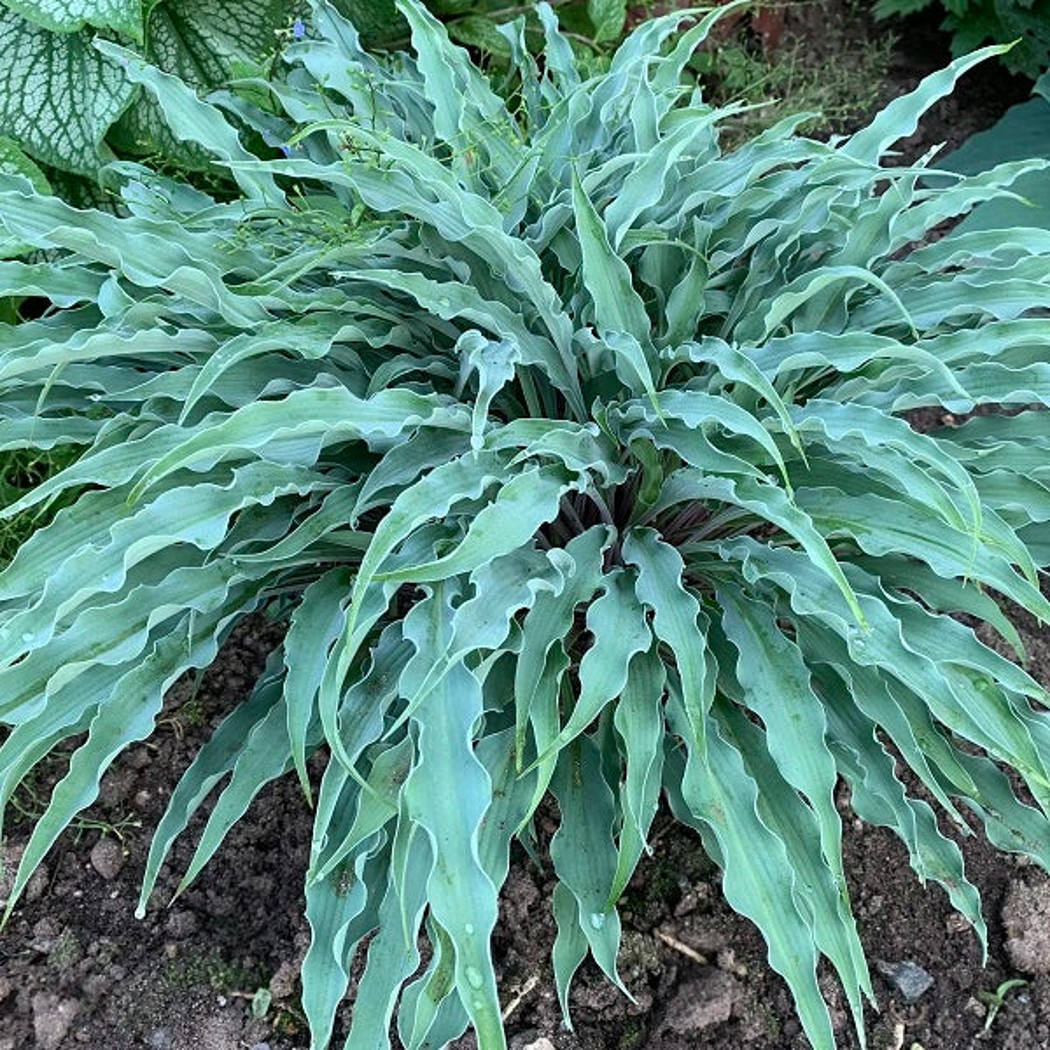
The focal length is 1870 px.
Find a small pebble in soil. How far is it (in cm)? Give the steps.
Pixel: (702, 1003)
Edge pixels: (665, 1026), (735, 980)
Size in pixels = √((735 - 665)² + (1026 - 980)²) = 84 px
Actual size ≈ 3.9 cm
Distance = focal length · actual size / size in pixels = 1870 · 3.9 / 84 = 86.8 cm
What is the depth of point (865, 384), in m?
0.840
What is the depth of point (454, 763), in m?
0.740
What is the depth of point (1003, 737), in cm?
77.1
